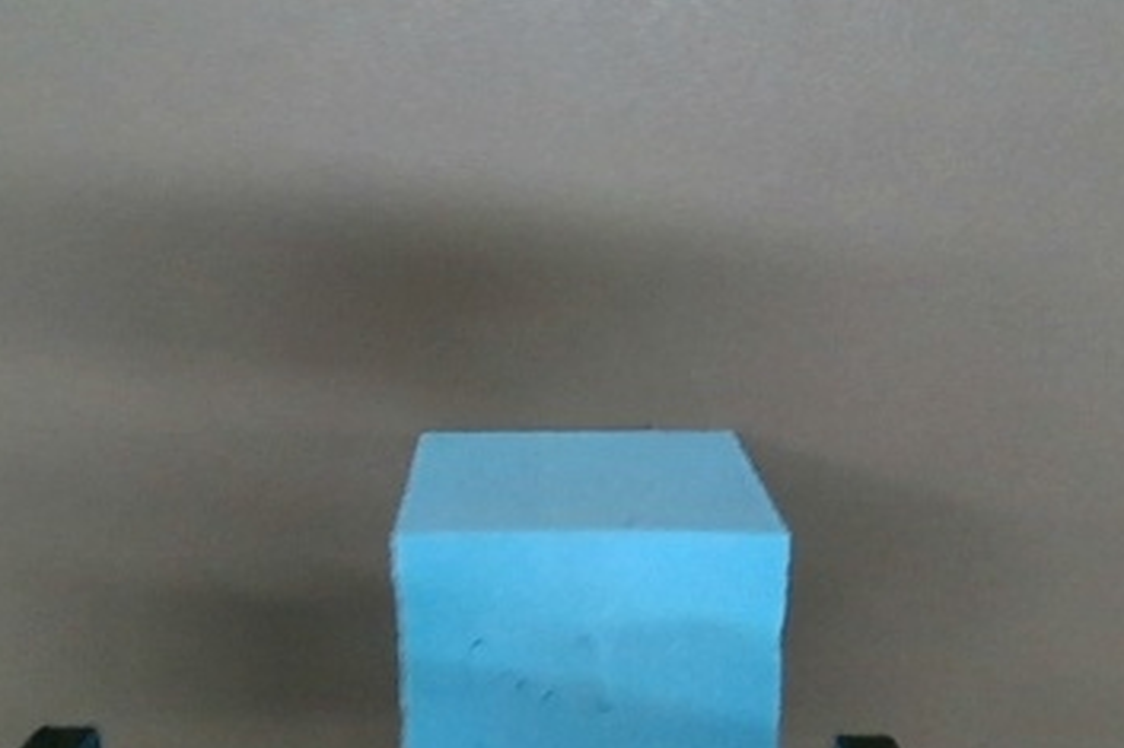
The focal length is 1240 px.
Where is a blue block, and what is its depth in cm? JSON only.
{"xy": [590, 577], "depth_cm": 19.2}
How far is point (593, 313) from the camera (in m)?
0.242
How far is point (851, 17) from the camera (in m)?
0.233
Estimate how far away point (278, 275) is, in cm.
23.9
